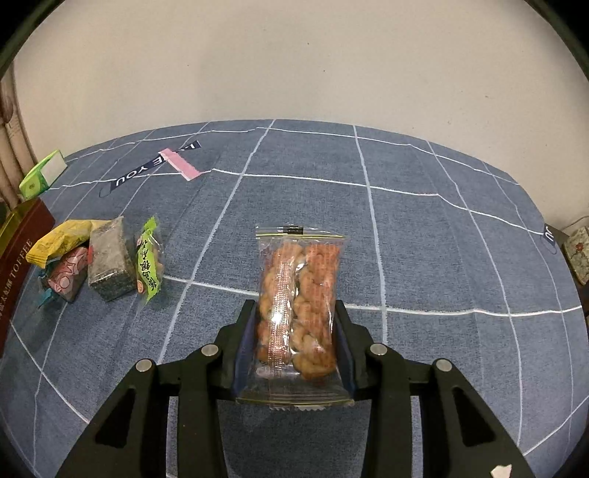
Is the distance from the camera to the spot at (398, 266) smaller than the distance from the camera to the spot at (298, 66)? Answer: Yes.
Is the distance from the camera to the spot at (219, 228) smaller than the distance from the camera to the spot at (113, 182)? Answer: Yes.
Is the distance from the camera to the spot at (292, 316) smaller than the distance from the camera to the spot at (162, 80)? Answer: Yes.
How far from the camera would you say the spot at (186, 131) is? Tell me briefly. Answer: The camera is 315 mm from the spot at (186, 131).
